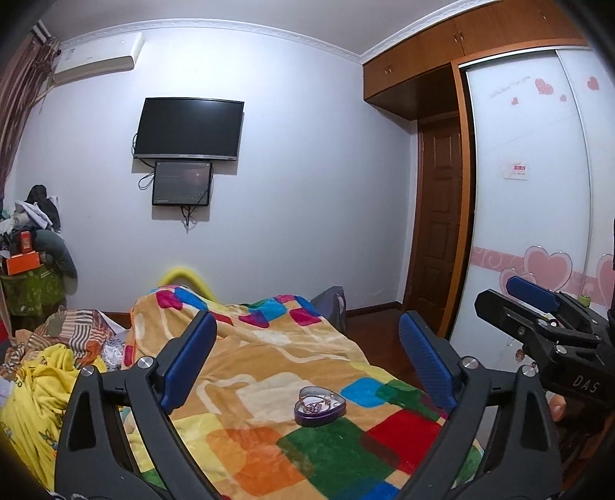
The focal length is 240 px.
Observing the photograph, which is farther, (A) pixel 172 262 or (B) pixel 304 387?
(A) pixel 172 262

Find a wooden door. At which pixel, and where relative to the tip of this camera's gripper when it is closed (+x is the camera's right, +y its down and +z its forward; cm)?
(438, 239), offset (120.7, -11.5, 181.2)

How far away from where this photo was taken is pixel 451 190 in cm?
177.6

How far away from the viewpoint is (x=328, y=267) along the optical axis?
6.488 ft

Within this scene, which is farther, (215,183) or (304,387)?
(215,183)

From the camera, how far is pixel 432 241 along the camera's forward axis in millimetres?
2016

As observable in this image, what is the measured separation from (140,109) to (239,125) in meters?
0.78

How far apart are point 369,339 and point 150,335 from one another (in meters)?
1.63

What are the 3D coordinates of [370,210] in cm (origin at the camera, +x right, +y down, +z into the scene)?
(56.9, -33.7, 207.1)

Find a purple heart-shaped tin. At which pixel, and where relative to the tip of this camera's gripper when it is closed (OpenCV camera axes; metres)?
(320, 406), offset (0.025, 0.272, 0.253)

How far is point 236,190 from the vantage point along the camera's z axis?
1.56 m

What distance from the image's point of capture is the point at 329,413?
0.36m

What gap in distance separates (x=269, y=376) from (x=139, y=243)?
137.6cm

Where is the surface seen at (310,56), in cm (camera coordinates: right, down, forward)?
(2.2, -167.5, 156.9)

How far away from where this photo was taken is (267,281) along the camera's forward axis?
1765mm

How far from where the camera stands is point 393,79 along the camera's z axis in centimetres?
146.7

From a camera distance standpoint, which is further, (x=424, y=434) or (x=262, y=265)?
(x=262, y=265)

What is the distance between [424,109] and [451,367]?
2.40 meters

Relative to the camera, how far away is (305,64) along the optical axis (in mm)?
1570
